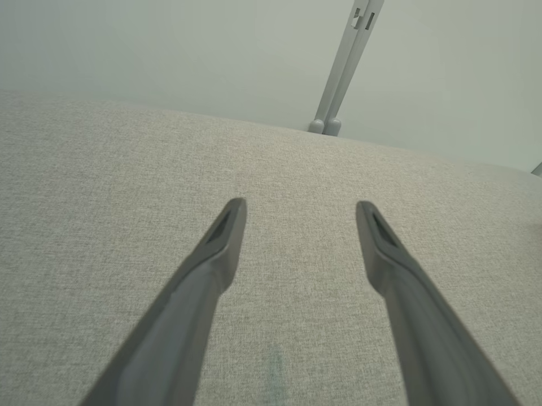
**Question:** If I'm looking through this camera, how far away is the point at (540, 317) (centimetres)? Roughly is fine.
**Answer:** 22 centimetres

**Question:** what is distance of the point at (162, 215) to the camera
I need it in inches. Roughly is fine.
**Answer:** 9 inches

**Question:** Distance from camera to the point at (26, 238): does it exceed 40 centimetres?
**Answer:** no

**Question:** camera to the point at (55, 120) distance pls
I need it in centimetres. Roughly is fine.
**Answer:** 28 centimetres

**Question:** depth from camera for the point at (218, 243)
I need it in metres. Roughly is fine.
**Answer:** 0.08 metres

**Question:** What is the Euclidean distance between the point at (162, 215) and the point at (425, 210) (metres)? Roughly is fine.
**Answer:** 0.27 metres

